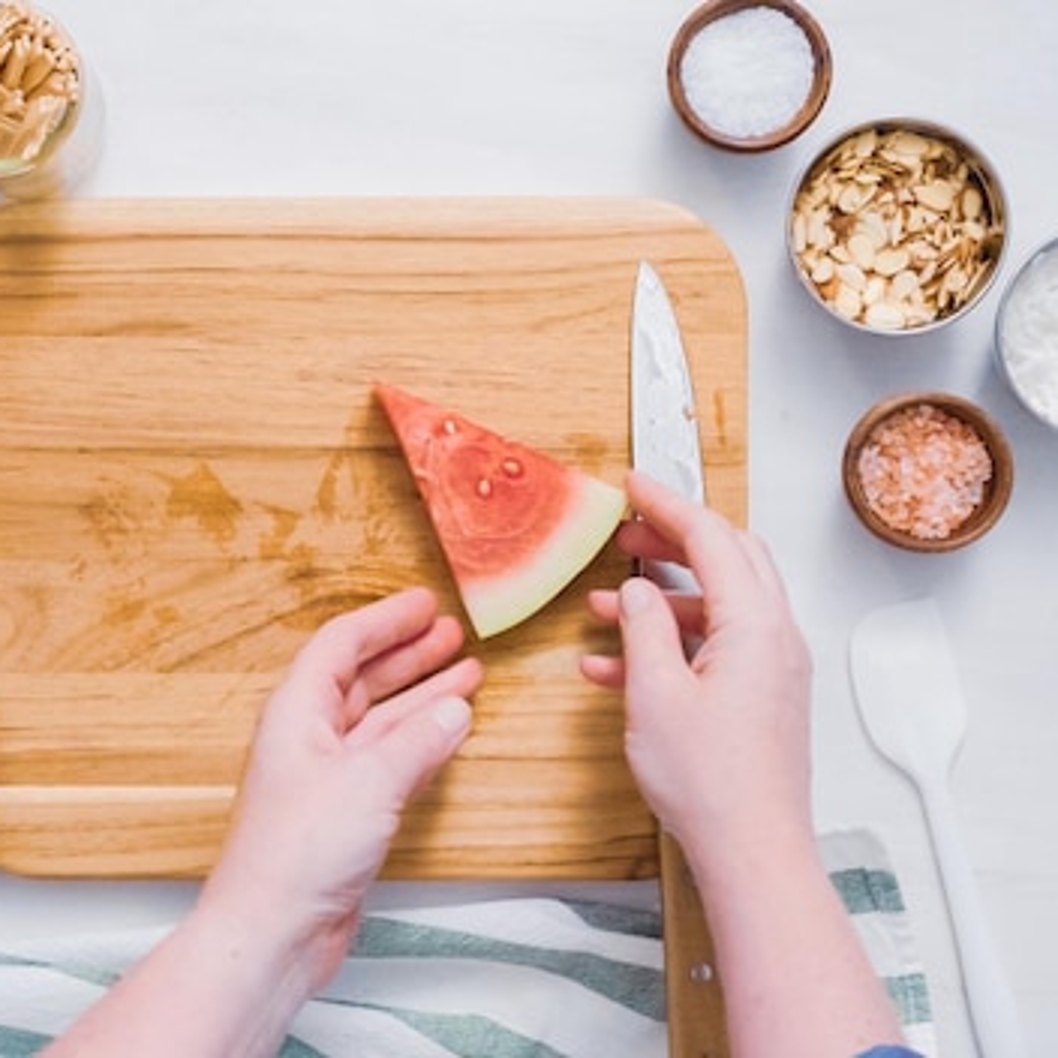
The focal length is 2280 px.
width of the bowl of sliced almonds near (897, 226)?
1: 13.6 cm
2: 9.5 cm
2
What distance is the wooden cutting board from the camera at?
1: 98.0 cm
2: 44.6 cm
1
